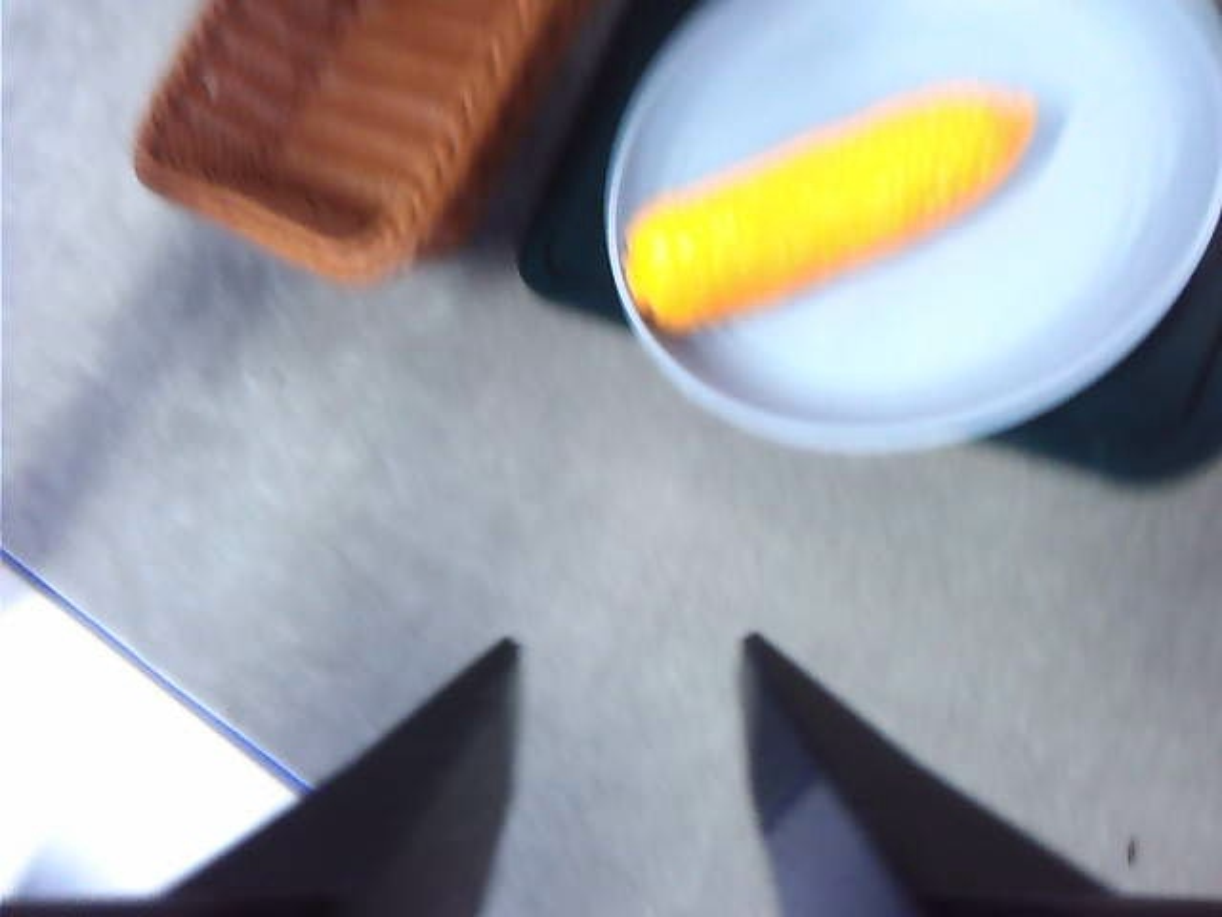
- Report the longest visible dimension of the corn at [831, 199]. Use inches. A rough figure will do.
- Approximately 5 in
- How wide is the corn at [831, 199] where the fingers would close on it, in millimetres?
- Approximately 46 mm
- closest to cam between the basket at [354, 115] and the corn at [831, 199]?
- The corn
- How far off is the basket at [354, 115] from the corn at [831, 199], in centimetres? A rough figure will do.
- Approximately 27 cm
